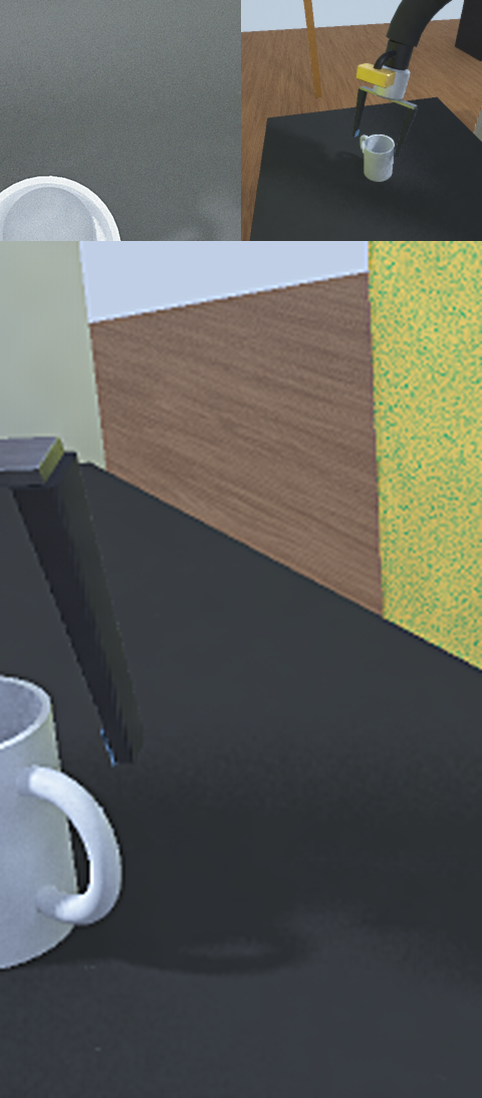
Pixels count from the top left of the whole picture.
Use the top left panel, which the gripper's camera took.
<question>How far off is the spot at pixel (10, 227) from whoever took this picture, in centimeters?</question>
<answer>21cm</answer>
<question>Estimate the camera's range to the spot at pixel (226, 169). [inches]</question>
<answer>10in</answer>
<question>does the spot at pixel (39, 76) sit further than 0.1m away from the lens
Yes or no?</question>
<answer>Yes</answer>
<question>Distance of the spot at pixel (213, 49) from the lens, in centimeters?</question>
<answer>27cm</answer>
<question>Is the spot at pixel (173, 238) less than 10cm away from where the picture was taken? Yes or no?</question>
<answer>No</answer>
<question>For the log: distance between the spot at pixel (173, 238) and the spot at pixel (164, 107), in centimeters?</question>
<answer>9cm</answer>
